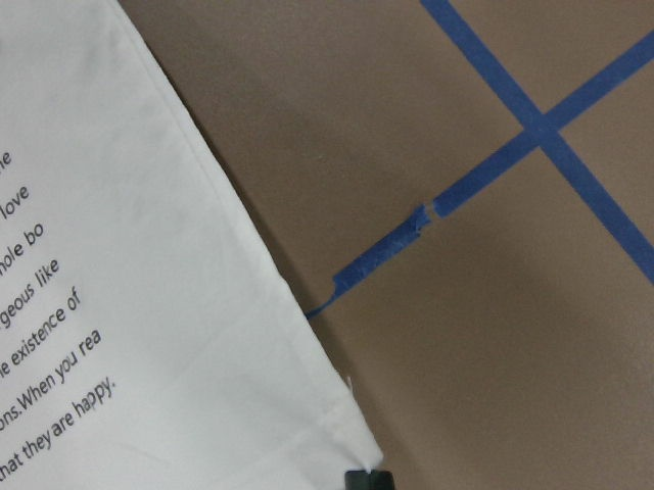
In this image, the depth of point column 481, row 161 is roughly 21.8 centimeters.
The distance between the lens and point column 507, row 156 is 21.6 centimeters.
Along the camera's viewing axis, point column 401, row 158 is 22.5 centimeters out.
From the viewpoint of this photo, point column 591, row 165 is 21.0 centimeters away.
From point column 636, row 47 to point column 401, row 158 it is 11.2 centimeters.
Point column 273, row 337 lies at roughly 21.6 centimeters from the camera.
